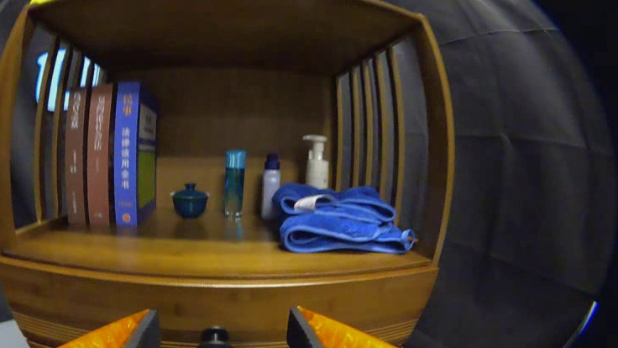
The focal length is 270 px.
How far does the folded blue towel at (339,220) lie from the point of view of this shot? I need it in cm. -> 33.7 cm.
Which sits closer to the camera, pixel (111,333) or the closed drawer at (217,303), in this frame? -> Pixel (111,333).
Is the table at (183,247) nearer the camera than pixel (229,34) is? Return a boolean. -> True
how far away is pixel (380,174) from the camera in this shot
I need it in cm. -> 46.1 cm.
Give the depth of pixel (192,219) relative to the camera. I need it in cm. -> 44.3 cm.
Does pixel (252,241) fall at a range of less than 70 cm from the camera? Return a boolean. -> True
